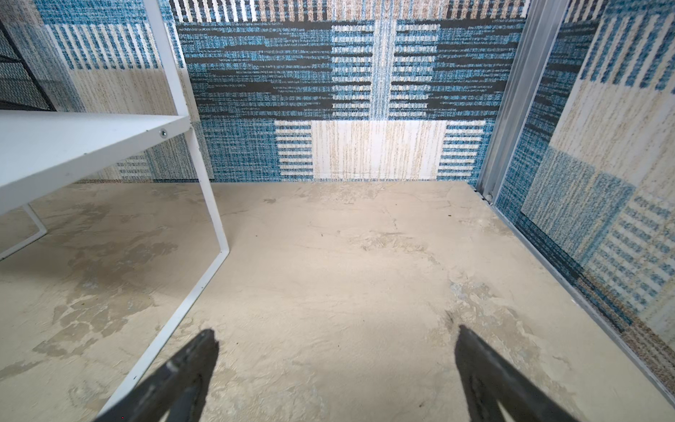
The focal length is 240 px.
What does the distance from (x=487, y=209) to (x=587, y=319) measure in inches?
7.44

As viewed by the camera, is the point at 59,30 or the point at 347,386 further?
the point at 59,30

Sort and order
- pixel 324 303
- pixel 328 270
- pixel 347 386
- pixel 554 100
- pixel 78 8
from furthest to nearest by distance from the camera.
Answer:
pixel 78 8
pixel 554 100
pixel 328 270
pixel 324 303
pixel 347 386

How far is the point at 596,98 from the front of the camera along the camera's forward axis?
0.29 metres

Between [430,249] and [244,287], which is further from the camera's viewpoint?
[430,249]

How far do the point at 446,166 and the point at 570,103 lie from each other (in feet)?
0.64

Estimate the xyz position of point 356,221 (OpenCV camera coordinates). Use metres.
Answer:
(0.029, 0.015, 0.375)

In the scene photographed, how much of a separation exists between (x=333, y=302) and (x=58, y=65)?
60.6 cm

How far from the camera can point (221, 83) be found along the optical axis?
0.43 meters

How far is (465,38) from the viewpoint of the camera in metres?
0.39

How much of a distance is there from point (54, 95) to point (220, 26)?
1.139 feet

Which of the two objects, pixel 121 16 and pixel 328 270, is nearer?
pixel 328 270

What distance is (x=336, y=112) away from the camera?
1.472 ft

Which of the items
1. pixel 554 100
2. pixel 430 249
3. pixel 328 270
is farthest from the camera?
pixel 554 100

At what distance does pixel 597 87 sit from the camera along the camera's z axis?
29.4cm

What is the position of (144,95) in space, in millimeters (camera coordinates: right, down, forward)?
(-354, -198, 443)

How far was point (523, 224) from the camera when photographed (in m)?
0.42

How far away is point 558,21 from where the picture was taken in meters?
0.34

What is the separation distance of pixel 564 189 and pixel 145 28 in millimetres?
679

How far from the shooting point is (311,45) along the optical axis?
0.40 metres

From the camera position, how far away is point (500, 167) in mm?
457

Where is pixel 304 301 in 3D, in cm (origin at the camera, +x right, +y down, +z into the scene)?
(-3.5, 9.0, 25.8)

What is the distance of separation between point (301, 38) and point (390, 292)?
38.5 centimetres
